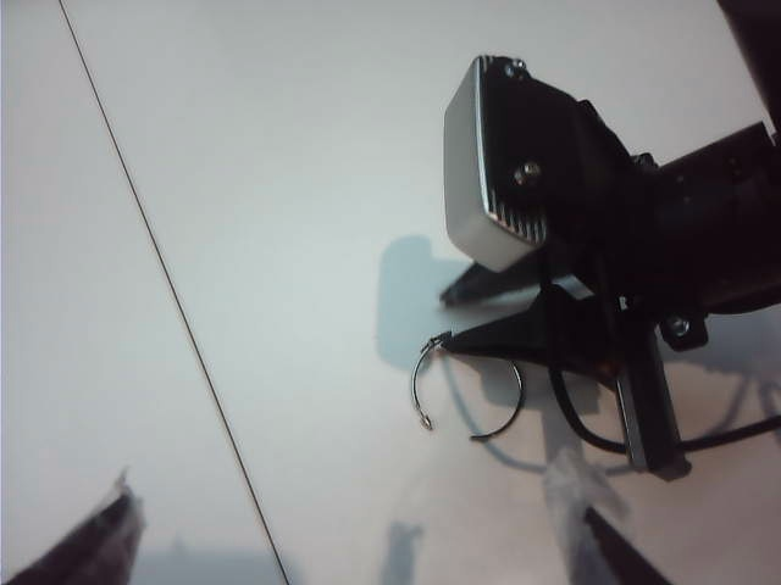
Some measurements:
[INFO] the hook at (437, 340) offset from the fingertips along pointing direction (cm): 17
[INFO] the hook at (437, 340) left-right offset from the fingertips (cm): right by 3
